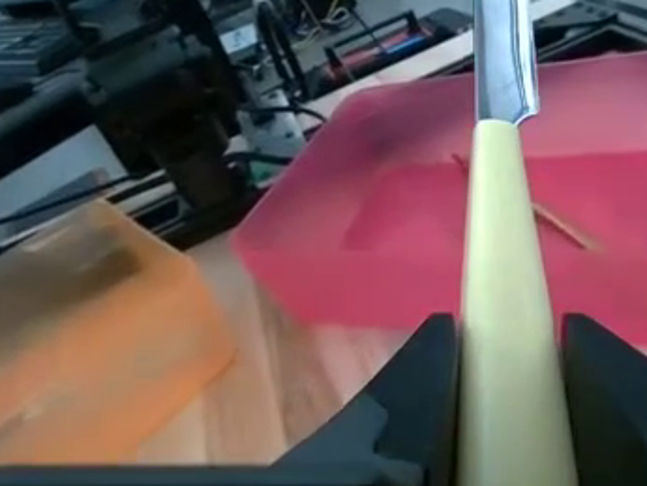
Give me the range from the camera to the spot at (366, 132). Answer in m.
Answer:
0.475
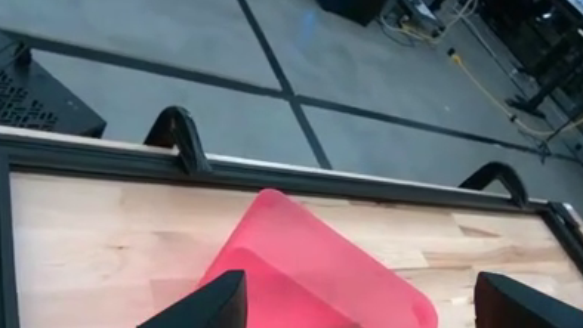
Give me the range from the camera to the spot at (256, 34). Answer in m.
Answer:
2.402
